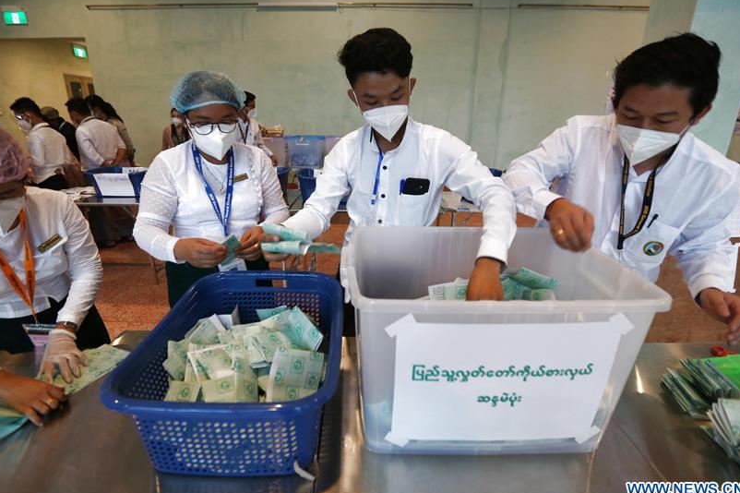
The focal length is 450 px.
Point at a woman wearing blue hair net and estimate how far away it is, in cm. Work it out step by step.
Location: (208, 189)
Endpoints: (173, 304), (217, 73)
Span in the image = sqrt((217 - 173)^2 + (304 - 73)^2) = 235 px
Real span: about 75.0 cm
Depth = focal length * real span / span in the image = 450 * 75.0 / 235 = 143.6 cm
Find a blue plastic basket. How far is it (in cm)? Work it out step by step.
Location: (229, 423)
Endpoints: (149, 456), (338, 284)
Span in the image = sqrt((338 - 149)^2 + (456 - 284)^2) = 256 px
Real span: about 41.2 cm
Depth = focal length * real span / span in the image = 450 * 41.2 / 256 = 72.4 cm
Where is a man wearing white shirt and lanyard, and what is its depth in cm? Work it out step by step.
Location: (644, 177)
Endpoints: (616, 66), (730, 343)
Span in the image = sqrt((730 - 616)^2 + (343 - 66)^2) = 300 px
Real span: about 73.6 cm
Depth = focal length * real span / span in the image = 450 * 73.6 / 300 = 110.4 cm
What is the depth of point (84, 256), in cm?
129.0
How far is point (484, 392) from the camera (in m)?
0.704
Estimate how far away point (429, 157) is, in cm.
127.2
